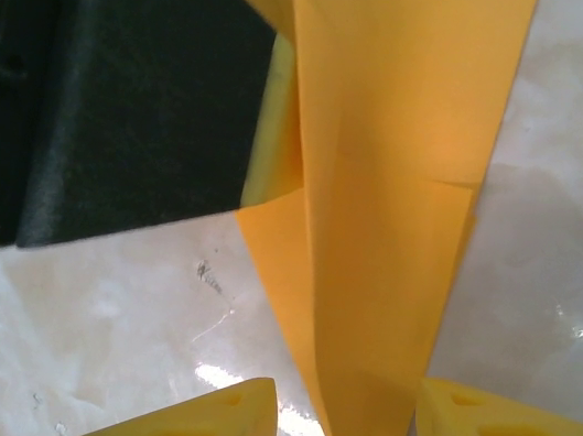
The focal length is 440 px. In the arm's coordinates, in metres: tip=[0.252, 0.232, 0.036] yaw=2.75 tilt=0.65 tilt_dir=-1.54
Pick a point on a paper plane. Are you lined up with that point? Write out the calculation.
Paper plane: pixel (378, 241)
Going straight down, the gripper lands at: (377, 375)
Offset right in the image ≈ 0.001 m
Offset up in the image ≈ 0.036 m
Image right, in the arm's axes = (cos(yaw), sin(yaw)) = (cos(2.75), sin(2.75)) = (-0.924, 0.382)
Image up, in the arm's axes = (-sin(yaw), cos(yaw)) = (-0.382, -0.924)
Move = offset right * image right + offset up * image up = 0.001 * (-0.924, 0.382) + 0.036 * (-0.382, -0.924) = (-0.015, -0.033) m
Target = tip + move = (0.252, 0.232) + (-0.015, -0.033) = (0.237, 0.199) m
Length of the move = sqrt((-0.015)^2 + (-0.033)^2) = 0.036 m
Lined up (within 0.02 m)? 0.036 >= 0.02, so no
